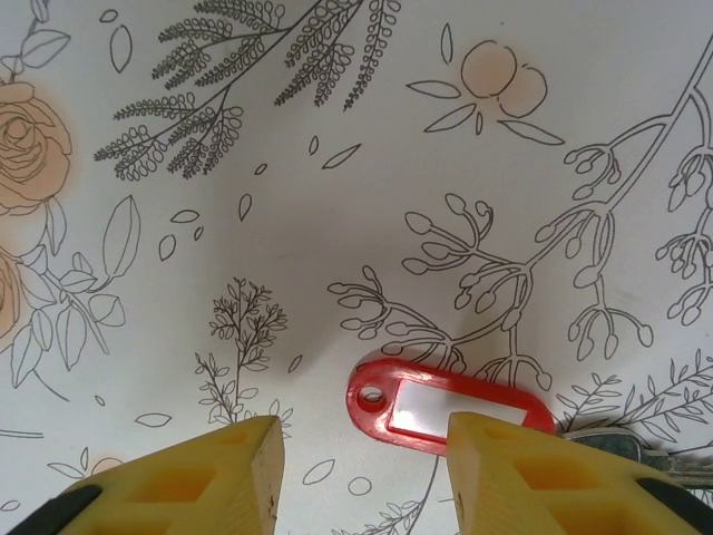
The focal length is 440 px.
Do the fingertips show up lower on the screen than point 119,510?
No.
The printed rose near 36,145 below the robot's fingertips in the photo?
No.
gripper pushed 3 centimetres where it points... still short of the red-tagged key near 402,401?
No.
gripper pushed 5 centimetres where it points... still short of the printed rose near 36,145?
No.
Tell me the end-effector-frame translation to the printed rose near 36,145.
Move 7.4 centimetres left, 5.6 centimetres up and 3.0 centimetres forward.
